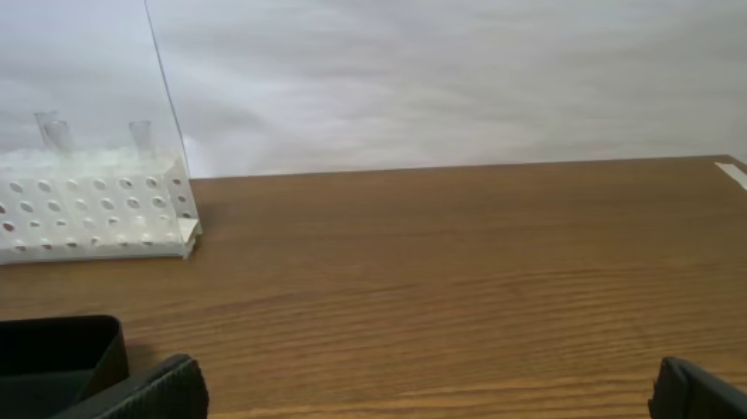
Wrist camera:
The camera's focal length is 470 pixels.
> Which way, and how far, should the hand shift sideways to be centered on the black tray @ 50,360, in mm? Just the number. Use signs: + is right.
-262
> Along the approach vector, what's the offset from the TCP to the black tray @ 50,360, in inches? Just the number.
6.4
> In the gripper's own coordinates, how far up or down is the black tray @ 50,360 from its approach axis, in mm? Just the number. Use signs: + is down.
147
